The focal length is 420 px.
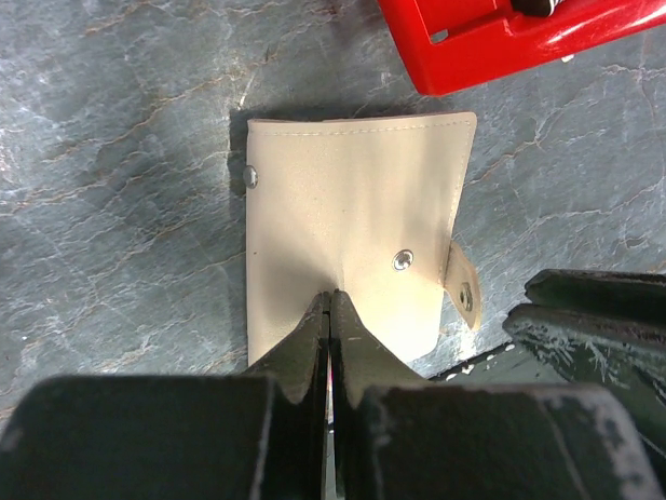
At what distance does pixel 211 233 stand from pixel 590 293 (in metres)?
0.121

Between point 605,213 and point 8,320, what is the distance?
0.906 feet

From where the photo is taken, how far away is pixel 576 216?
8.86 inches

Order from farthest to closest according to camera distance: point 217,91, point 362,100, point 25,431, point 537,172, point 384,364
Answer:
point 537,172 > point 362,100 > point 217,91 > point 384,364 > point 25,431

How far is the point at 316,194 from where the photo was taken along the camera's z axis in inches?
5.16

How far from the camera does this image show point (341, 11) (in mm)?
127

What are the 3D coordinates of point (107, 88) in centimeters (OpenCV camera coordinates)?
(-5.8, -4.2, 10.8)

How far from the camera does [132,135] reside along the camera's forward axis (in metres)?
0.115

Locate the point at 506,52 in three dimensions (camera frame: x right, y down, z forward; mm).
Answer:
(42, -48, 102)

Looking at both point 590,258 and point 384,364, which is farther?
point 590,258

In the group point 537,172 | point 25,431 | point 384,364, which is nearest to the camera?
point 25,431

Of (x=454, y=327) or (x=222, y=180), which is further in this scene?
(x=454, y=327)

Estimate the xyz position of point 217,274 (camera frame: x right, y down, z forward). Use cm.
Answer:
(-3.9, 0.8, 14.3)

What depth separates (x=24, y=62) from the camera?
3.88 inches

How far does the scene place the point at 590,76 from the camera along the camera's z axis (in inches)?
7.37

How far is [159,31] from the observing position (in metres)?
0.108

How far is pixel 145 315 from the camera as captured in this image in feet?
0.450

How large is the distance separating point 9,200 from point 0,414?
2.70 inches

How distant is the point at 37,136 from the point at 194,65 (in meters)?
0.044

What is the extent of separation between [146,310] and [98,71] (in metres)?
0.071

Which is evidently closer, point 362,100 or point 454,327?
point 362,100

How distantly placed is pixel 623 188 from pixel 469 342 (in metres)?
0.124

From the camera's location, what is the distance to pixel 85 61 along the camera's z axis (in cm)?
10.4
